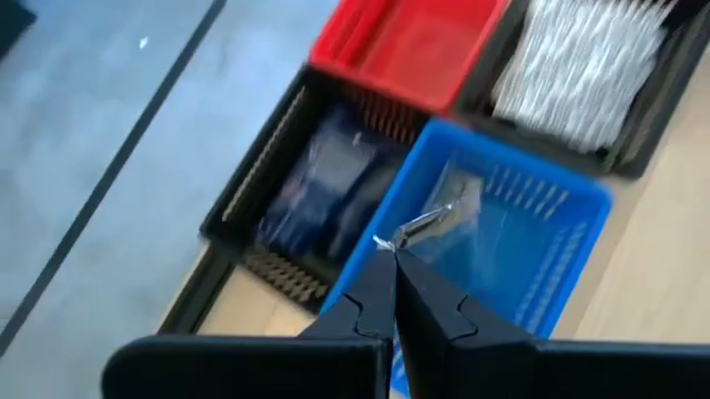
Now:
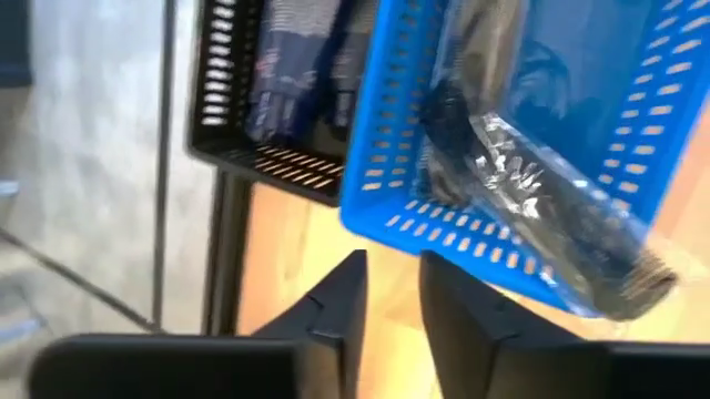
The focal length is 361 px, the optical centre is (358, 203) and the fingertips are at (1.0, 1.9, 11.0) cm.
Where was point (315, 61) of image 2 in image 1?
[328, 208]
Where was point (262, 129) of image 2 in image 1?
[275, 236]
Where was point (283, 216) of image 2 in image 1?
[247, 308]
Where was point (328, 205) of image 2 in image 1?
[295, 309]
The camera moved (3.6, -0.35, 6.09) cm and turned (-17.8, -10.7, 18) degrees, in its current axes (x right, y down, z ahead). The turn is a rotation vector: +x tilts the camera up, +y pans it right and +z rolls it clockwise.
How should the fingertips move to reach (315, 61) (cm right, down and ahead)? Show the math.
In image 1: (328, 208)
Lens distortion: small
With the camera's turn undone = (328, 208) rotated by (17.8, 10.7, -18) degrees = (380, 93)
Disparity in x = 380 - 315 = 65 px
Pixels from centre = 380 - 358 = 22 px
Depth = (focal length * move right - pixels from centre * move ahead) / disparity = (361 * 3.6 - 22 * 6.09) / 65 = (1299.6 - 133.98) / 65 = 1165.62 / 65 = 17.9 cm
Right of the camera = (x - centre x) * depth / focal length = (315 - 358) * 17.9 / 361 = -2.1 cm
Down from the camera = (y - centre y) * depth / focal length = (61 - 203) * 17.9 / 361 = -7.0 cm
From the fingertips = (right, down, depth) - fingertips = (-2.1, -7.0, 17.9) - (1.0, 1.9, 11.0) = (-3.1, -8.9, 6.9) cm
Between the fingers? no
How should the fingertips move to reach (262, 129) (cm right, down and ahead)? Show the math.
In image 1: (275, 236)
Lens distortion: small
With the camera's turn undone = (275, 236) rotated by (17.8, 10.7, -18) degrees = (339, 138)
Disparity in x = 339 - 262 = 77 px
Pixels from centre = 339 - 358 = -19 px
Depth = (focal length * move right - pixels from centre * move ahead) / disparity = (361 * 3.6 - (-19) * 6.09) / 77 = (1299.6 - (-115.71)) / 77 = 1415.31 / 77 = 18.4 cm
Right of the camera = (x - centre x) * depth / focal length = (262 - 358) * 18.4 / 361 = -4.9 cm
Down from the camera = (y - centre y) * depth / focal length = (129 - 203) * 18.4 / 361 = -3.8 cm
From the fingertips = (right, down, depth) - fingertips = (-4.9, -3.8, 18.4) - (1.0, 1.9, 11.0) = (-5.9, -5.7, 7.4) cm
Between the fingers? no
